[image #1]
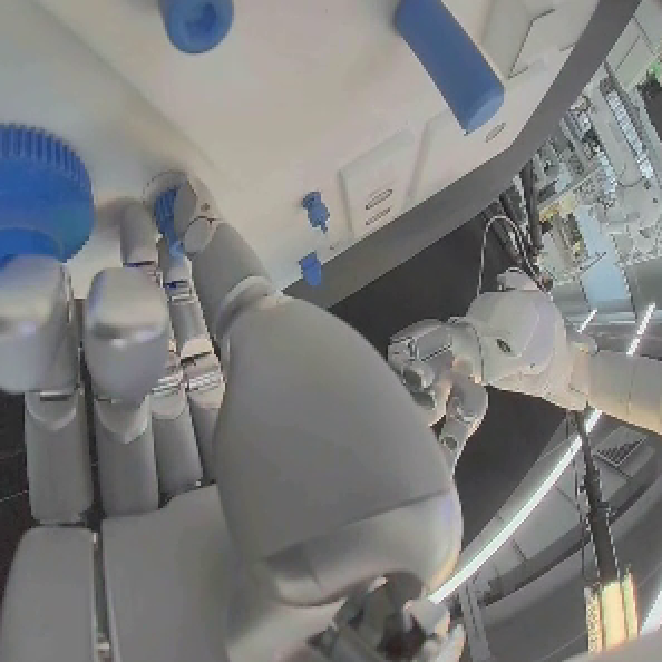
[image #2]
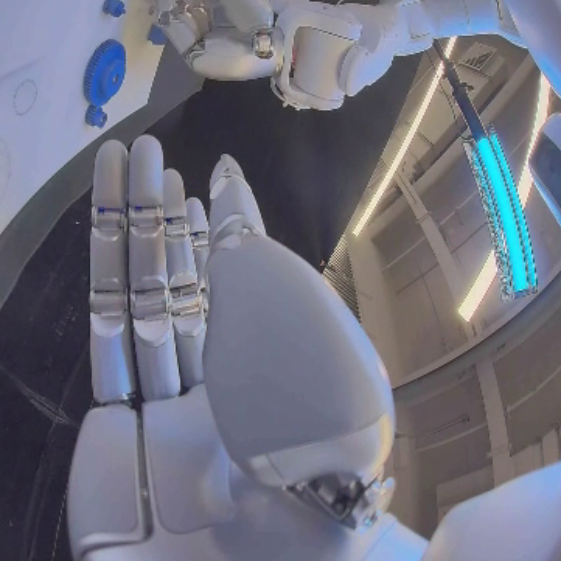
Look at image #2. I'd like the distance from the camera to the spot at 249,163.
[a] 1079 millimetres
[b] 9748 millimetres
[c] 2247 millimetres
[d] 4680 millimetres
a
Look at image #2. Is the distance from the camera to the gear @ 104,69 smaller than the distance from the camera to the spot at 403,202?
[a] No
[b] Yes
b
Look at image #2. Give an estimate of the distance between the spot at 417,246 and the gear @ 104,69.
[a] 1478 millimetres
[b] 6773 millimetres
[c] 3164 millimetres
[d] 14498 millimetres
c
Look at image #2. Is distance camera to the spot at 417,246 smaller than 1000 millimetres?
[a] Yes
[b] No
b
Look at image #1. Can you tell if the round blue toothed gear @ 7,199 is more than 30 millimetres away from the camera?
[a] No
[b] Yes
b
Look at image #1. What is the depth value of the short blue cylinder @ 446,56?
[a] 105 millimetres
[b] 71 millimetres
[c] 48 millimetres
b
